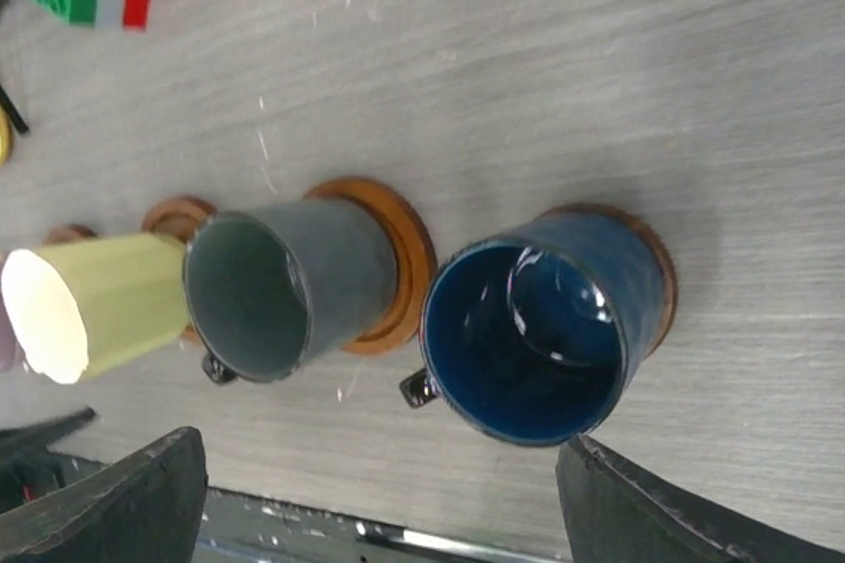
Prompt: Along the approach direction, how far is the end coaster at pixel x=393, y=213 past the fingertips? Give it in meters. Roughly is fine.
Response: approx. 0.22 m

